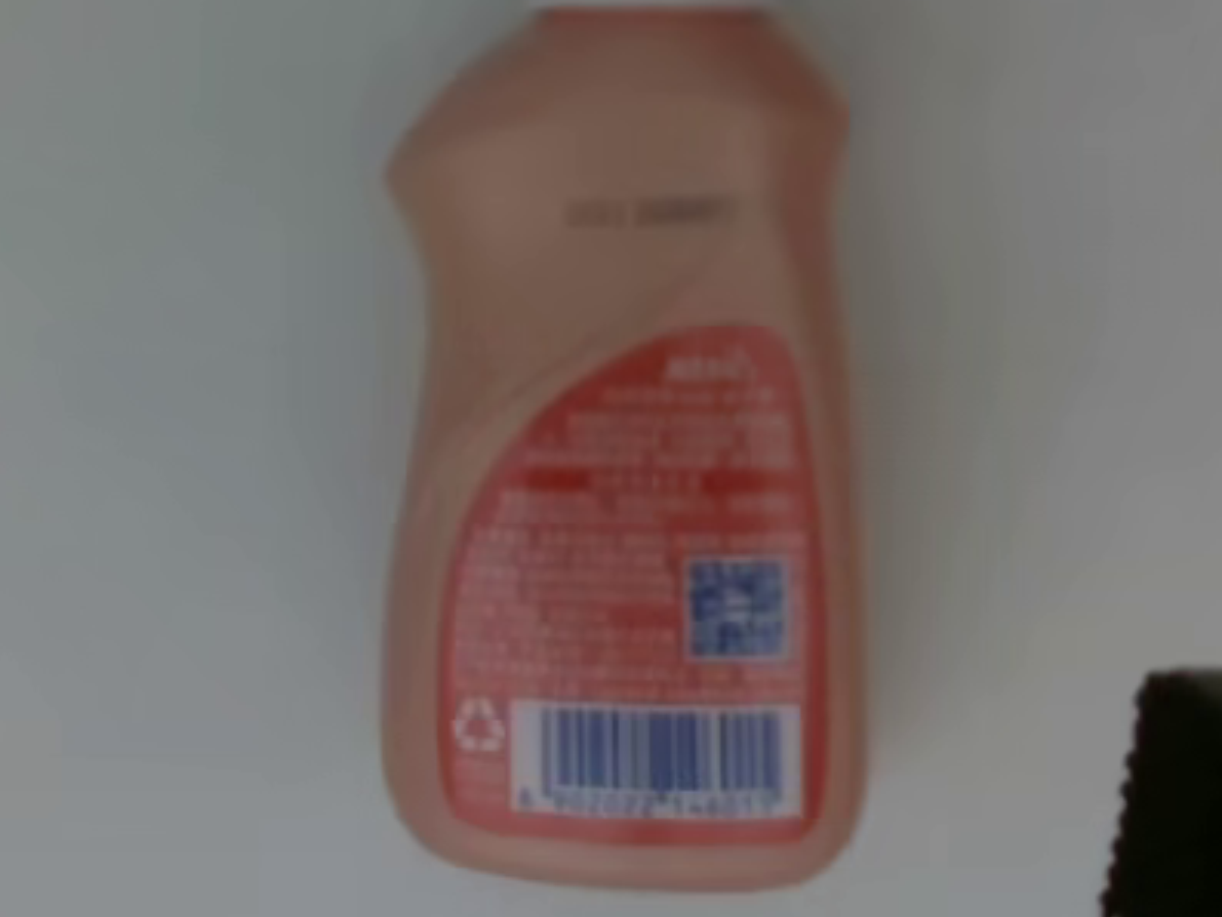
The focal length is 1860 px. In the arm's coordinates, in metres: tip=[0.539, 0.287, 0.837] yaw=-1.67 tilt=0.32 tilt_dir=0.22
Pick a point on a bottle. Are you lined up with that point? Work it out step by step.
Bottle: at (629, 675)
Where the gripper would land: (574, 481)
Error right in the image ≈ 0.006 m
Error up in the image ≈ -0.021 m
Image right, in the arm's axes = (cos(yaw), sin(yaw)) = (cos(-1.67), sin(-1.67)) = (-0.099, -0.995)
Image up, in the arm's axes = (-sin(yaw), cos(yaw)) = (0.995, -0.099)
Move = error right * image right + error up * image up = 0.006 * (-0.099, -0.995) + (-0.021) * (0.995, -0.099) = (-0.021, -0.004) m
New position = tip + move = (0.539, 0.287) + (-0.021, -0.004) = (0.518, 0.283) m
Length of the move = sqrt((-0.021)^2 + (-0.004)^2) = 0.021 m
Lined up (within 0.02 m)? 0.021 >= 0.02, so no
